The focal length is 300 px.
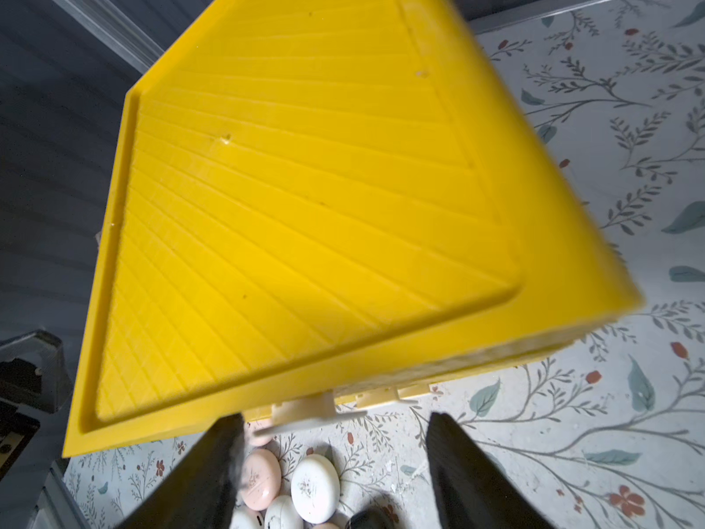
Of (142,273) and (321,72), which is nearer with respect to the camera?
(321,72)

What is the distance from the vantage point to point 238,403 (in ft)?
0.268

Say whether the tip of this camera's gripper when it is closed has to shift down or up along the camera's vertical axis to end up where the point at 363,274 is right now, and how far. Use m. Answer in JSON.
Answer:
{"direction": "up", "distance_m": 0.047}

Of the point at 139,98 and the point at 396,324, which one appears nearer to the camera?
the point at 396,324

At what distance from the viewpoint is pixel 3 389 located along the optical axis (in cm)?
19.2

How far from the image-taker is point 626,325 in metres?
0.223

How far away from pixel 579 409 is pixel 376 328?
9.15 inches

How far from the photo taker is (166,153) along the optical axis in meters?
0.143

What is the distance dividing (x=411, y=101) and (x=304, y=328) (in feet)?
0.215

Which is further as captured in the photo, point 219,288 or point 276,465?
point 276,465

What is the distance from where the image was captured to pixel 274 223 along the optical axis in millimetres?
95

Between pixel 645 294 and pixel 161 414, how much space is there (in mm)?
301

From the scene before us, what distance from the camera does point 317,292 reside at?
3.22 inches

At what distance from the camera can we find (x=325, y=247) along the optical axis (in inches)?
3.30

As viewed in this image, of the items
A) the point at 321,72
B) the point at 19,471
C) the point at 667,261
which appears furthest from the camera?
the point at 19,471

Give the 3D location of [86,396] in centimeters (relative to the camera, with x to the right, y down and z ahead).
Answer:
(-11.2, 5.2, 12.0)

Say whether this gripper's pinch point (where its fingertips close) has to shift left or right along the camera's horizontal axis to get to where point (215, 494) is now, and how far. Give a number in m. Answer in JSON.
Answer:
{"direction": "left", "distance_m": 0.030}

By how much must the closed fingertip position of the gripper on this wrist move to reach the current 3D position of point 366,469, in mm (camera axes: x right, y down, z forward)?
(17, 127, 181)

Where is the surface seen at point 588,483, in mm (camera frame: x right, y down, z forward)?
(158, 137, 211)

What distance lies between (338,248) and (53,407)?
0.848 feet

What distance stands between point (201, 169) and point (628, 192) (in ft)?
1.002

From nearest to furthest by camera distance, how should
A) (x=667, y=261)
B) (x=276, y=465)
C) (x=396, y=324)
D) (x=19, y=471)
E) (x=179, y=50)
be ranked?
(x=396, y=324) → (x=179, y=50) → (x=667, y=261) → (x=276, y=465) → (x=19, y=471)

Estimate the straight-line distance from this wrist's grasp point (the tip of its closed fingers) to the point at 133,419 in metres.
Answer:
0.077

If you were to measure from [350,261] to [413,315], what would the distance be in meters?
0.022

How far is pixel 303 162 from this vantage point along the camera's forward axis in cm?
9.5

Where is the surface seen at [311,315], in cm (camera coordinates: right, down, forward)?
(-1.2, 1.3, 8.1)

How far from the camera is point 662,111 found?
247mm
